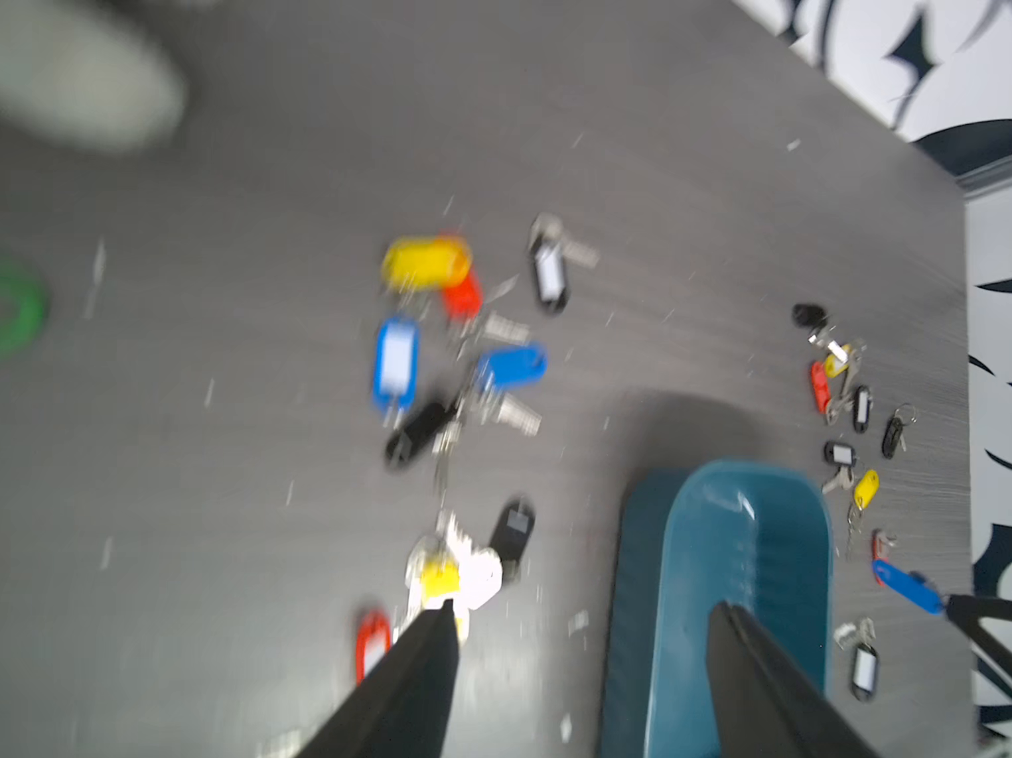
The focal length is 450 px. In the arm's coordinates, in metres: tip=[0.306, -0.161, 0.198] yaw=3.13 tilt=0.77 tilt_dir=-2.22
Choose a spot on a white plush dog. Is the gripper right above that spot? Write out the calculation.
White plush dog: at (52, 64)
Where the gripper would land: (410, 516)
Error right in the picture: about -0.144 m
Error up in the picture: about 0.172 m
Picture right, in the arm's axes = (cos(yaw), sin(yaw)) = (cos(3.13), sin(3.13)) = (-1.000, 0.012)
Picture up, in the arm's axes = (-sin(yaw), cos(yaw)) = (-0.012, -1.000)
Move = error right * picture right + error up * picture up = -0.144 * (-1.000, 0.012) + 0.172 * (-0.012, -1.000) = (0.142, -0.174) m
Target = tip + move = (0.306, -0.161) + (0.142, -0.174) = (0.448, -0.335) m
Length of the move = sqrt(0.142^2 + (-0.174)^2) = 0.225 m
Lined up (within 0.02 m)? 0.225 >= 0.02, so no
